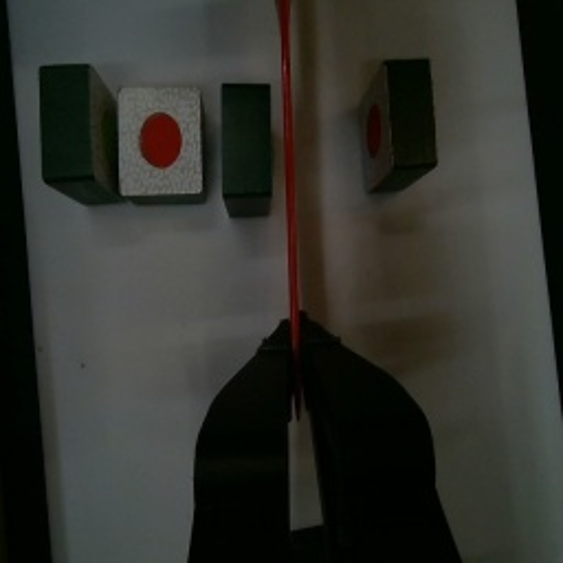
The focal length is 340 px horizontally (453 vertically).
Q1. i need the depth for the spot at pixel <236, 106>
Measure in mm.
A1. 120 millimeters from the camera.

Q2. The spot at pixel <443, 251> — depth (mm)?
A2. I'd estimate 166 millimeters.

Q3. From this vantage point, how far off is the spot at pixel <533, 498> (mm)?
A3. The camera is 168 millimeters from the spot at pixel <533, 498>.

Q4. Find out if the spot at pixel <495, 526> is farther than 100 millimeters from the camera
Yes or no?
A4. yes

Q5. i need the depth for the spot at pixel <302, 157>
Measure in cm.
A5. Close to 16.0 centimeters.

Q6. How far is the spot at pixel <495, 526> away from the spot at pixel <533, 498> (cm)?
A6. Somewhere around 2.2 centimeters.

